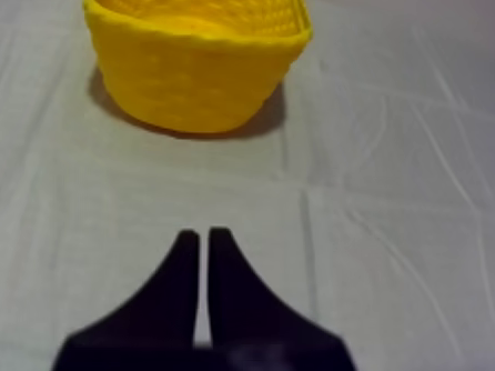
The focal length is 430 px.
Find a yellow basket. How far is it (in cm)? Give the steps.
Pixel: (202, 67)
Edge pixels: (93, 43), (306, 43)
Apparent size = 306 - 93 = 213 px
Real size ~ 16.0 cm
Depth = focal length * real size / apparent size = 430 * 16.0 / 213 = 32.3 cm
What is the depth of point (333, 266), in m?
0.309
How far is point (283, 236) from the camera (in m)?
0.318
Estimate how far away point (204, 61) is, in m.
0.296
